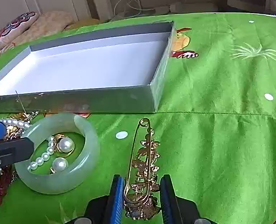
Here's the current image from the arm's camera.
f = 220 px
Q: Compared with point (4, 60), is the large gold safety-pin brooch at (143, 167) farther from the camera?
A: No
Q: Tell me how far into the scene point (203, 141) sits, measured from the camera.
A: About 6.6 inches from the camera.
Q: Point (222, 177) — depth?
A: Close to 5.4 inches.
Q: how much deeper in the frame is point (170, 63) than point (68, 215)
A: The gap is 4.9 inches.
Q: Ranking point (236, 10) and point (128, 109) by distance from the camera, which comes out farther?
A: The more distant is point (236, 10).
